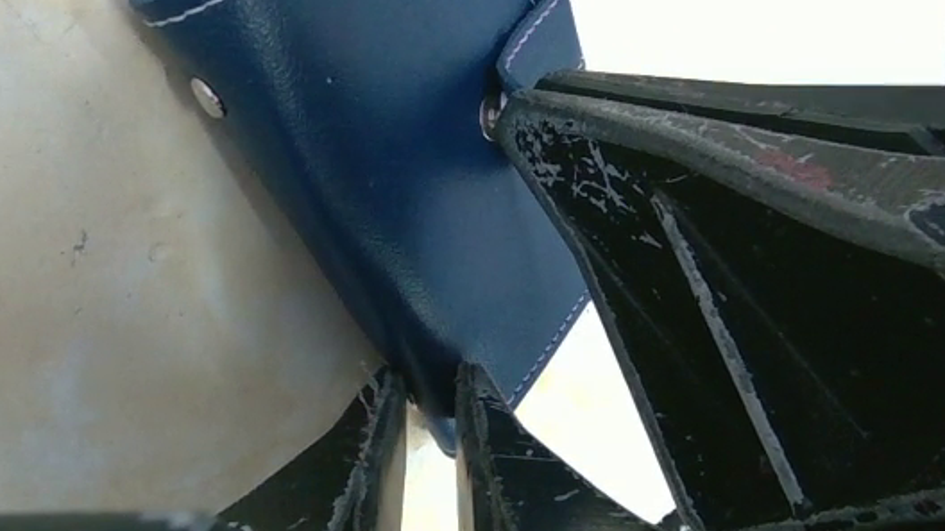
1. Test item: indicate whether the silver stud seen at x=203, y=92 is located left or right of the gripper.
left
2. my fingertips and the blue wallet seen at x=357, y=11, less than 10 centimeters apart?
yes
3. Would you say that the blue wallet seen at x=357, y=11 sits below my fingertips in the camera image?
no
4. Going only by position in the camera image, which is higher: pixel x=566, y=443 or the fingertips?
the fingertips
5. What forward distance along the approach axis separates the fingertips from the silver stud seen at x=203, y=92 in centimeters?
1.1 centimeters
